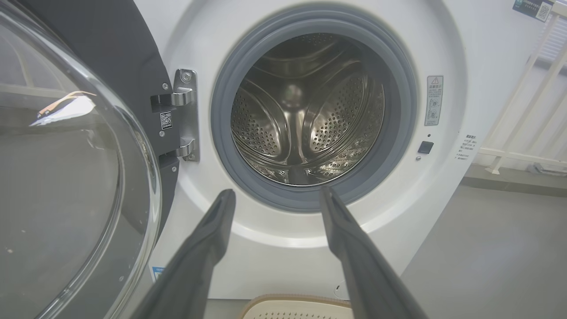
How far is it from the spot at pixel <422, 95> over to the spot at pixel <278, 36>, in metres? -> About 0.23 m
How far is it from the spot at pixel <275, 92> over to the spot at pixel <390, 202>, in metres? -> About 0.39 m
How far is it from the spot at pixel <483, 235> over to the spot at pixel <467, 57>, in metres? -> About 0.95 m
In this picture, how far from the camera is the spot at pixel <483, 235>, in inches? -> About 35 in
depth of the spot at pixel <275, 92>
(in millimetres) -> About 603 mm
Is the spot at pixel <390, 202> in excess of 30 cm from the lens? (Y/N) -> Y
